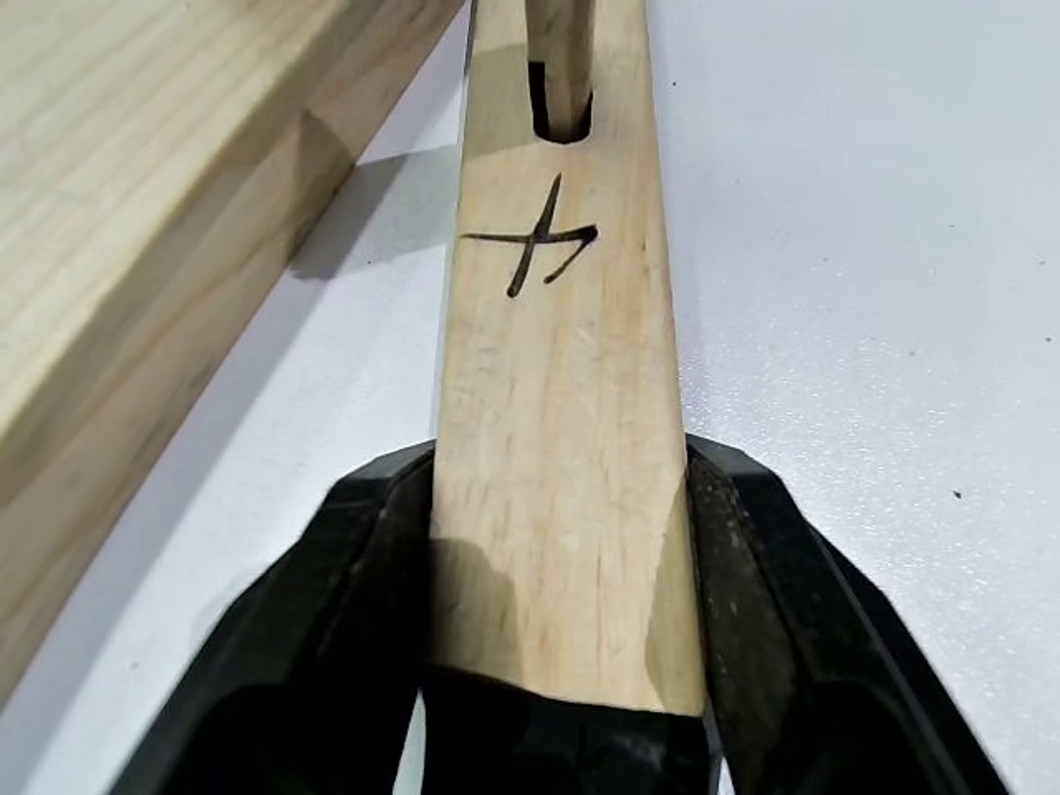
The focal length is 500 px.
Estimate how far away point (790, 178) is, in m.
0.133
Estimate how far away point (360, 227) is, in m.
0.137
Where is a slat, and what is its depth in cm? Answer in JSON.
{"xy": [565, 600], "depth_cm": 7.7}
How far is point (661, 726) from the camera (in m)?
0.071
